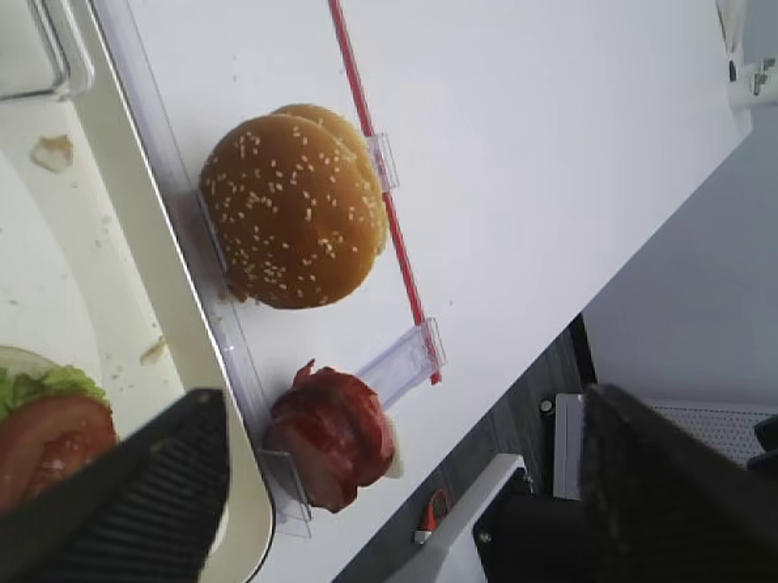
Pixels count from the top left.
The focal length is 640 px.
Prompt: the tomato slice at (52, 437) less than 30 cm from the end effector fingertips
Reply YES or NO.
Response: YES

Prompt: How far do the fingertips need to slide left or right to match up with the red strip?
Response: 2.9 cm left

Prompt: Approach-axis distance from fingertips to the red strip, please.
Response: 34.2 cm

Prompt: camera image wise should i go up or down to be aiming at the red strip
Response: Up

